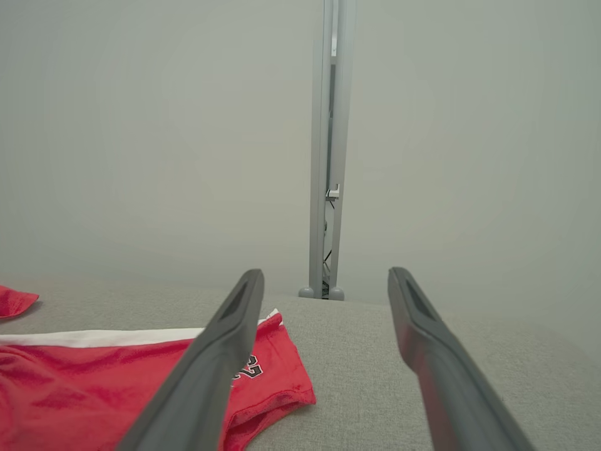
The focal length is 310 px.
**Question:** closest to cam between the spot at pixel (x=141, y=383) and the spot at pixel (x=196, y=367)?
**Answer:** The spot at pixel (x=196, y=367).

**Question:** Compute the depth of the spot at pixel (x=17, y=121) in camera coordinates. Give it in centimeters.
**Answer:** About 73 centimeters.

**Question:** What's the depth to the spot at pixel (x=540, y=58) in centimeters?
**Answer:** About 54 centimeters.

**Question:** Which of the spot at pixel (x=427, y=33) or the spot at pixel (x=17, y=129) is the shorter distance from the camera?
**Answer:** The spot at pixel (x=427, y=33).

